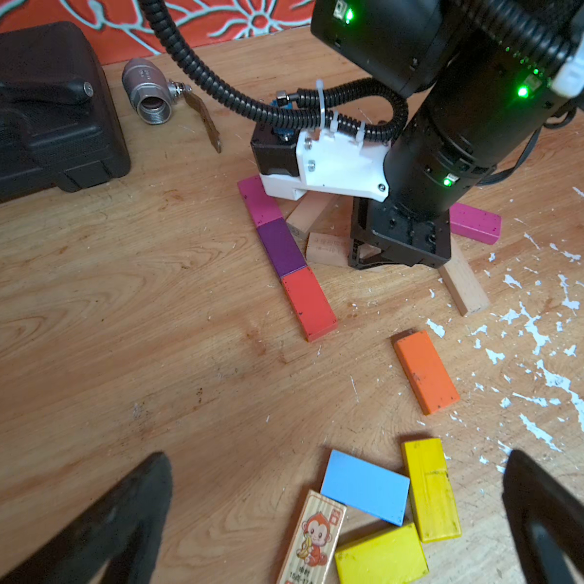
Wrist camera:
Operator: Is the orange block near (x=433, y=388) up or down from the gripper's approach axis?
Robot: down
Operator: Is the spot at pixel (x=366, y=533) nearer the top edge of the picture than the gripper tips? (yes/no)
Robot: no
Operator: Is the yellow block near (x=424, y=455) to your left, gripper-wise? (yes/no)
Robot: no
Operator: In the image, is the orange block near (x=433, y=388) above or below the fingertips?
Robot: above
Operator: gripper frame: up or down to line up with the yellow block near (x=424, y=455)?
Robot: down
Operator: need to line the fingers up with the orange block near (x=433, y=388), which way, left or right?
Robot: right
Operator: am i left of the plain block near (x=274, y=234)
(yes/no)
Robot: no
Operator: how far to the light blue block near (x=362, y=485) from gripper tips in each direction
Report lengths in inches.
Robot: 0.7 inches right / 5.5 inches down / 3.4 inches forward
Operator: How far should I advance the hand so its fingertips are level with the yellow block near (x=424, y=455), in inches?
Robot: 4.0 inches
